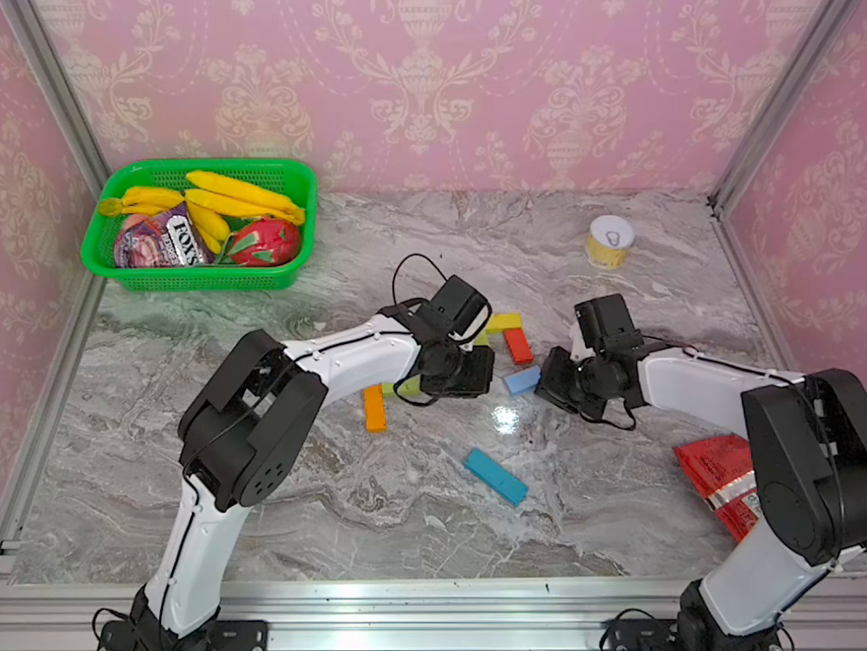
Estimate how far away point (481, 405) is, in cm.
96.0
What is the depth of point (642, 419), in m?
0.947
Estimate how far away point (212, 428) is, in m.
0.551
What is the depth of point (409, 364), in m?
0.696
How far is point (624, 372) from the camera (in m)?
0.721
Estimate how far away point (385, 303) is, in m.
1.084
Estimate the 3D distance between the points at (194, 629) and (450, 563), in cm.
33.0
